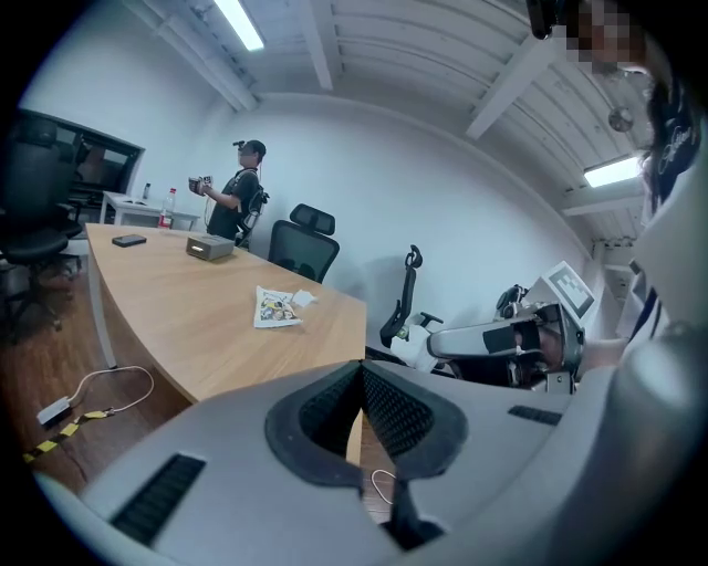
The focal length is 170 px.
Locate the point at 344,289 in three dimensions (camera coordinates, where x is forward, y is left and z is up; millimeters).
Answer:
(1729, 120, -89)

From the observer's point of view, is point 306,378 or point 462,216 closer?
point 306,378

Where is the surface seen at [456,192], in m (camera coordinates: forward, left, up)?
(1.527, -1.081, 0.950)

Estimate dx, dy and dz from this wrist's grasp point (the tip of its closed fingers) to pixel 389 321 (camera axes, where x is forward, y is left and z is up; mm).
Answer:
(1331, -291, -307)

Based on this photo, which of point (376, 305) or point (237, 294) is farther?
point (376, 305)

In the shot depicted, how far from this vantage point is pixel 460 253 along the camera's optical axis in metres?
1.62

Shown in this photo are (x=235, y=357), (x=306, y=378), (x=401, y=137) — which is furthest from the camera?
(x=401, y=137)

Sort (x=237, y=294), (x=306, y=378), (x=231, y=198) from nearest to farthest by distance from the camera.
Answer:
(x=306, y=378) → (x=237, y=294) → (x=231, y=198)

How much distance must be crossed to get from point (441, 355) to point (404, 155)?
6.635 ft

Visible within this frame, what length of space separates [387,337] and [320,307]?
925 mm

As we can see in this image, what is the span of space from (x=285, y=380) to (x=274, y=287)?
58.3 centimetres

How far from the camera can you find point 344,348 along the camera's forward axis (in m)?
0.41

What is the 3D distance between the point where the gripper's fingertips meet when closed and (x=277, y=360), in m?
0.24

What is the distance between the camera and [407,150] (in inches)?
58.92

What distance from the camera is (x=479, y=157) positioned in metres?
1.42

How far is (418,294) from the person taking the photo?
1.69 m

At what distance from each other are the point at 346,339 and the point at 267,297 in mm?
246

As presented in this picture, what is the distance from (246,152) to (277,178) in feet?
1.84

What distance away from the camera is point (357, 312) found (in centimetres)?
71.9

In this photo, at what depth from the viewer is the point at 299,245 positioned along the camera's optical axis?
1212 mm

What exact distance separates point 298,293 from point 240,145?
4.894 feet

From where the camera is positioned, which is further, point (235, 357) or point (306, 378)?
point (235, 357)

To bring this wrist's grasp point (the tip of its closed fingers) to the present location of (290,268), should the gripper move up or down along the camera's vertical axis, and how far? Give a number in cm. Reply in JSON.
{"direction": "up", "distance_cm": 14.7}

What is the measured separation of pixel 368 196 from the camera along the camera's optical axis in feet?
5.27

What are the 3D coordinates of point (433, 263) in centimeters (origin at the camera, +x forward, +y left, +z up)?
(165.3, -80.4, 17.8)

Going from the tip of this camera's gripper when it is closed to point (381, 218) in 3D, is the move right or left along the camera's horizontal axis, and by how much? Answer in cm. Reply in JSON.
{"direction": "right", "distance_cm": 24.6}

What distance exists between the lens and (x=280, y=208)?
1.68m
